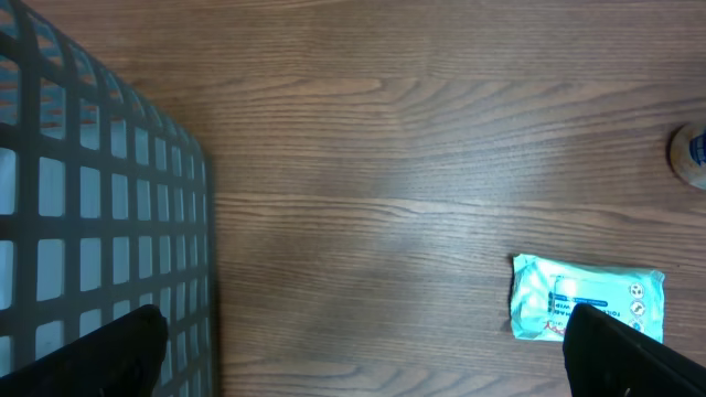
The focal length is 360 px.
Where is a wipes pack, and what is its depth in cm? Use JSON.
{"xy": [555, 285], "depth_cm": 31.3}
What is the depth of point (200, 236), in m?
0.311
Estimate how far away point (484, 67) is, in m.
0.358
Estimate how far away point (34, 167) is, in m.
0.152
